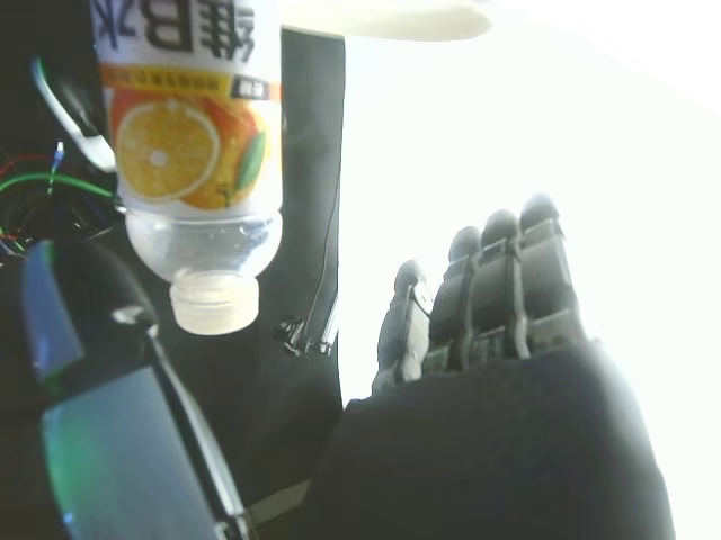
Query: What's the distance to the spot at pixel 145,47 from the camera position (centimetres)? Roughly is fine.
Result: 10 cm.
